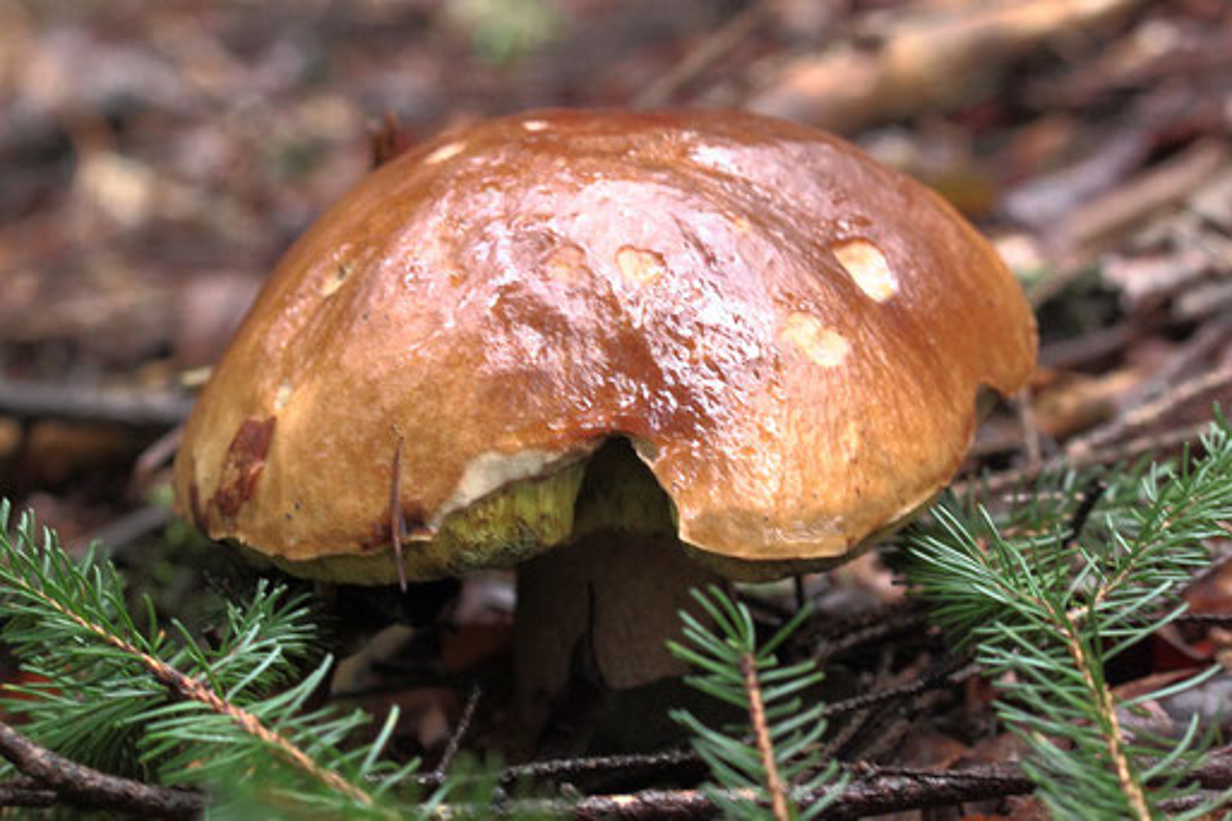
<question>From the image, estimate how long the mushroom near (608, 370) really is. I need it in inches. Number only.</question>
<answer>4.7</answer>
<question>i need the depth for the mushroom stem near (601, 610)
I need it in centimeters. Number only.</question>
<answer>25.7</answer>
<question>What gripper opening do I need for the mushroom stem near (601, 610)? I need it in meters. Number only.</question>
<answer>0.026</answer>
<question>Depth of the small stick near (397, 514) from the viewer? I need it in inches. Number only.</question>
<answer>8.4</answer>
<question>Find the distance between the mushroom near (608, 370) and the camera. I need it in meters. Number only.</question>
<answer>0.216</answer>
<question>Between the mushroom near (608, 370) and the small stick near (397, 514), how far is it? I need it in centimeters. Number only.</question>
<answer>3.4</answer>
